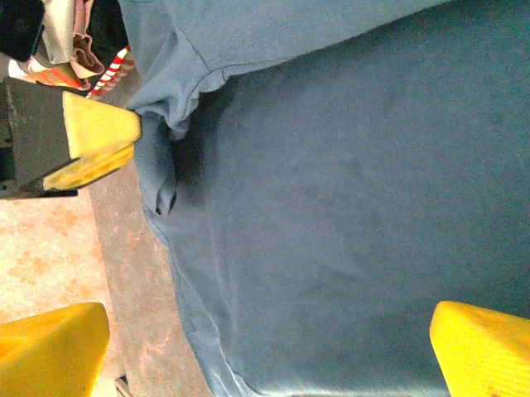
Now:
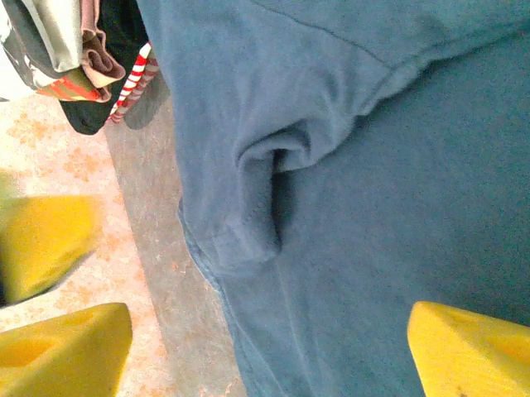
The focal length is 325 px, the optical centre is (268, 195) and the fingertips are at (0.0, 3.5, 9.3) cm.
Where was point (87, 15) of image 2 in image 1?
[78, 23]
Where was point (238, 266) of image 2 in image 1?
[180, 222]
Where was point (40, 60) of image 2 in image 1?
[40, 53]
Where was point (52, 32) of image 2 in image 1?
[50, 33]
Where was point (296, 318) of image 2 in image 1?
[218, 253]
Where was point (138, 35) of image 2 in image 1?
[118, 41]
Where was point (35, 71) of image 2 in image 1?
[32, 60]
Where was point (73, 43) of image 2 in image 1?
[66, 42]
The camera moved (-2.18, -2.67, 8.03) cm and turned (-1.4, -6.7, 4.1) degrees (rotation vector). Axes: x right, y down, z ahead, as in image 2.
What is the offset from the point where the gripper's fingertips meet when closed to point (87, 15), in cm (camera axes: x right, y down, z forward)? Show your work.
Match in image 1: (78, 23)
Lens distortion: small
Corrected for the turn = (78, 23) rotated by (1.4, 6.7, -4.1) degrees = (113, 36)
Disparity in x = 113 − 87 = 26 px
Pixels from centre = 113 − 268 = -155 px
Depth = (focal length × move right − pixels from centre × move ahead) / disparity = (325 × (-2.18) − (-155) × 8.03) / 26 = (-708.5 − (-1244.65)) / 26 = 536.15 / 26 = 20.6 cm
Right of the camera ≈ -11.7 cm
Down from the camera ≈ -11.7 cm
From the fingertips = (right, down, depth) − fingertips = (-11.7, -11.7, 20.6) − (0.0, 3.5, 9.3) = (-11.7, -15.2, 11.3) cm
Between the fingers? no
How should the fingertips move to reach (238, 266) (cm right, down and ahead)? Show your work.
Match in image 1: (180, 222)
Lens distortion: small
Corrected for the turn = (180, 222) rotated by (1.4, 6.7, -4.1) degrees = (222, 218)
Disparity in y = 218 − 266 = -48 px
Pixels from centre = 218 − 195 = 23 px
Depth = (focal length × move down − pixels from centre × move ahead) / disparity = (325 × (-2.67) − 23 × 8.03) / (-48) = (-867.75 − 184.69) / (-48) = -1052.44 / (-48) = 21.9 cm
Right of the camera = (x − centre x) × depth / focal length = (238 − 268) × 21.9 / 325 = -2.0 cm
Down from the camera = (y − centre y) × depth / focal length = (266 − 195) × 21.9 / 325 = 4.8 cm
From the fingertips = (right, down, depth) − fingertips = (-2.0, 4.8, 21.9) − (0.0, 3.5, 9.3) = (-2.0, 1.3, 12.6) cm
Between the fingers? no
